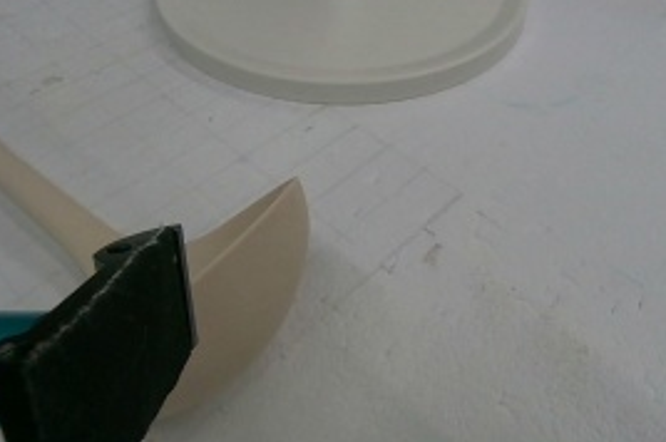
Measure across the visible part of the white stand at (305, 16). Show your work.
Actual size ≈ 18.3 cm
Edge pixels: (162, 16), (523, 16)
Size in the image = 523 − 162 = 361 px
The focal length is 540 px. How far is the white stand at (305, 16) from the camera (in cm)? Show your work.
Distance from the camera = focal length × actual size ÷ size in the image = 540 × 18.3 ÷ 361 = 27.4 cm
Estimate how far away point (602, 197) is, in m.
0.214
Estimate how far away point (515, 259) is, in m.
0.194
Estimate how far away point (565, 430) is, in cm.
15.5
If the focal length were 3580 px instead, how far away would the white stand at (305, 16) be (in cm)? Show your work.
Distance from the camera = focal length × actual size ÷ size in the image = 3580 × 18.3 ÷ 361 = 181.5 cm
